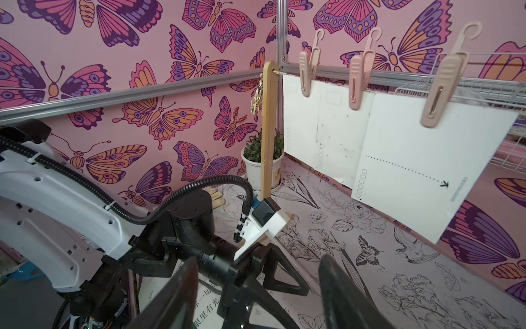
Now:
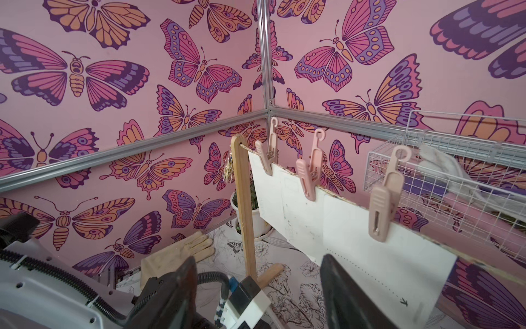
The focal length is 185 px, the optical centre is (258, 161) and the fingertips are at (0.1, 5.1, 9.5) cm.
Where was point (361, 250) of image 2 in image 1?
[403, 147]
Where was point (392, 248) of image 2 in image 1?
[442, 131]
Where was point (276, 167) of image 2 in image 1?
[317, 83]
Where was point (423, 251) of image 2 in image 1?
[481, 121]
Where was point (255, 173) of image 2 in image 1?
[288, 100]
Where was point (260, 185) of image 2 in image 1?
[293, 111]
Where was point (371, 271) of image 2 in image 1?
[411, 165]
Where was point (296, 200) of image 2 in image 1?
[335, 115]
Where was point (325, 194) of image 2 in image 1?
[374, 94]
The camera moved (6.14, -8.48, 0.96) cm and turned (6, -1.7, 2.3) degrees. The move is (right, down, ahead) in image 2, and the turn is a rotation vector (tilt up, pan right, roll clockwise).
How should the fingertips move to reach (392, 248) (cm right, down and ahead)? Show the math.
Same point in image 1: (442, 131)
Lens distortion: small, but non-square pixels can throw off triangulation
Depth by eye ≈ 15.9 cm
Right of the camera ≈ 11.5 cm
Down from the camera ≈ 7.0 cm
Offset = (right, down, depth) − fingertips = (11.5, 7.0, 15.9) − (0.1, 5.1, 9.5) = (11.4, 1.9, 6.4) cm
Would closing now pinch that exact spot? no
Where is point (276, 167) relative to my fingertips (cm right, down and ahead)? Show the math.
Same point in image 1: (317, 83)
Lens distortion: small, but non-square pixels can throw off triangulation
Depth by eye ≈ 25.6 cm
Right of the camera = (x − centre x) × depth ÷ focal length = (276 − 258) × 25.6 ÷ 185 = 2.5 cm
Down from the camera = (y − centre y) × depth ÷ focal length = (167 − 161) × 25.6 ÷ 185 = 0.8 cm
Offset = (right, down, depth) − fingertips = (2.5, 0.8, 25.6) − (0.1, 5.1, 9.5) = (2.4, -4.3, 16.1) cm
Would closing now pinch that exact spot? no
